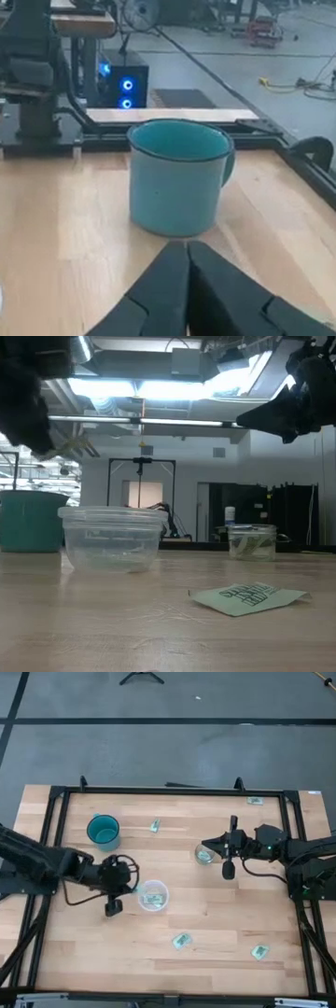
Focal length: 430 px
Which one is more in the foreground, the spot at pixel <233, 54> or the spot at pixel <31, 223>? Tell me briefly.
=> The spot at pixel <31, 223> is closer.
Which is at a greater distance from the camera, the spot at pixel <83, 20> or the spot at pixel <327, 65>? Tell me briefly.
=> That would be the spot at pixel <327, 65>.
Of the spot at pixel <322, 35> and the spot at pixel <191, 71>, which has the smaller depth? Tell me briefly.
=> Closer: the spot at pixel <191, 71>
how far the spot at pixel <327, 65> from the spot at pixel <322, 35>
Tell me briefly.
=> They're about 0.59 m apart.
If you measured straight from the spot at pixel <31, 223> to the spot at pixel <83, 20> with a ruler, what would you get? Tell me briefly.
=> Somewhere around 1.52 m.
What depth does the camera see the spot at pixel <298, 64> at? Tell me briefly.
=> Close to 4.50 m.
